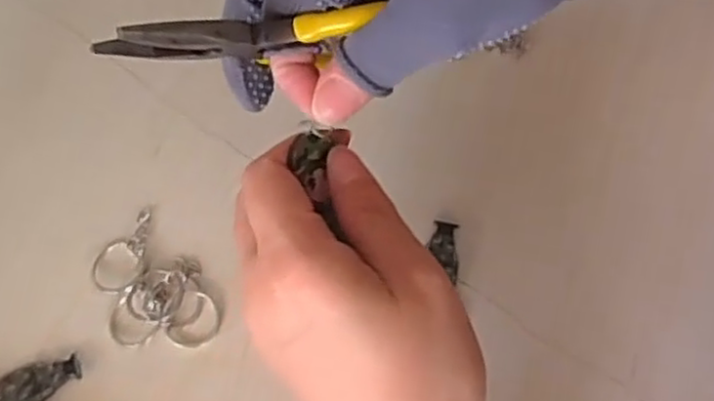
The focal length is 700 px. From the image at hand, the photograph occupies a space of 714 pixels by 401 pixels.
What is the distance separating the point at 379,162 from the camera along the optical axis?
310mm

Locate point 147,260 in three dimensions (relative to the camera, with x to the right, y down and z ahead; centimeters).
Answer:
(-9.2, 2.7, 30.8)

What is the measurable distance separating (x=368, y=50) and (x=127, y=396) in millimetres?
179

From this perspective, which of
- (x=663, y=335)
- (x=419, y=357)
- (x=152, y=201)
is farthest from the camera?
(x=152, y=201)

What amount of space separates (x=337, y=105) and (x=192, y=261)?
11.9cm

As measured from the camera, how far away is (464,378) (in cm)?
20.4

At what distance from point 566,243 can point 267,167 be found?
0.473ft

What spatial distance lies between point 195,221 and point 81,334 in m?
0.068

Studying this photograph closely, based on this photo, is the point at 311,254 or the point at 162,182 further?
the point at 162,182

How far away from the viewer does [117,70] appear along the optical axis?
337mm

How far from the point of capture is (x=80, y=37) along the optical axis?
13.41 inches

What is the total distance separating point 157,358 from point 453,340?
0.148 m

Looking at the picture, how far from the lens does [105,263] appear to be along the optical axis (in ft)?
1.008

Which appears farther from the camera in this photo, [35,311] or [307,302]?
[35,311]

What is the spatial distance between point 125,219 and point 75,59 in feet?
0.277

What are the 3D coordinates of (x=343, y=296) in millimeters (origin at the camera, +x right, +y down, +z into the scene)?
(-4, 27, 200)

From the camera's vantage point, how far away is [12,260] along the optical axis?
0.316 meters

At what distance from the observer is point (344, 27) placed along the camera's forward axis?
229 mm

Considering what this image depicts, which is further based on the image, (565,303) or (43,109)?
(43,109)

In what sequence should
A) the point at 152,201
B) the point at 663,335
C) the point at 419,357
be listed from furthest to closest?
the point at 152,201
the point at 663,335
the point at 419,357

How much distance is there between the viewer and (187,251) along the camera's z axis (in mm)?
311

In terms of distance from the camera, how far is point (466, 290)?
29.9 cm

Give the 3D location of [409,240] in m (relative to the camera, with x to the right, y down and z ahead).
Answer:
(0.017, 0.013, 0.220)
